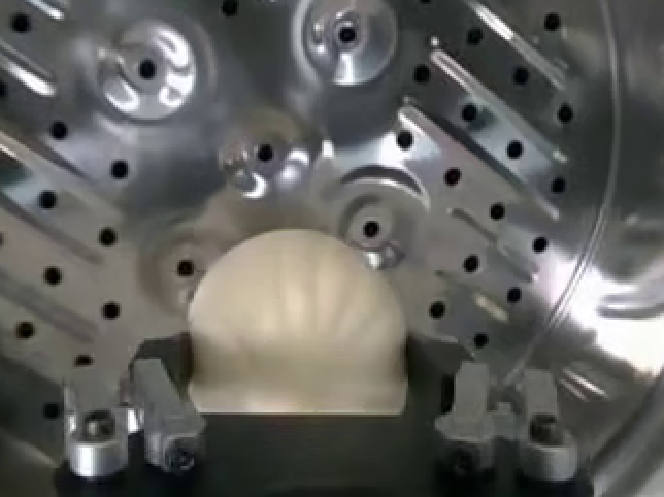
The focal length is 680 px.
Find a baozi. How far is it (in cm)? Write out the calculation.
Position in the image: (293, 324)
Opposite edges: (188, 322), (405, 322)
Apparent size = 405 - 188 = 217 px
Real size ~ 7.0 cm
Depth = focal length * real size / apparent size = 680 * 7.0 / 217 = 21.9 cm
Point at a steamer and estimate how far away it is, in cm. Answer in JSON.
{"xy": [588, 56], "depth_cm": 25.8}
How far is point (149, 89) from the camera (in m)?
0.23
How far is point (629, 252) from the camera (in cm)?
25.5
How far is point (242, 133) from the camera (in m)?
0.24
